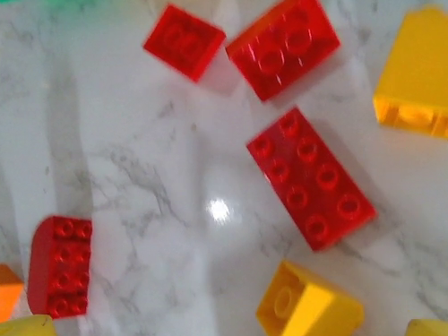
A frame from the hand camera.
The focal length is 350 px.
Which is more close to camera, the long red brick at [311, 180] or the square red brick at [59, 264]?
The long red brick
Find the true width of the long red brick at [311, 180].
~30 mm
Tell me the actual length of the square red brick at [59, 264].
~62 mm
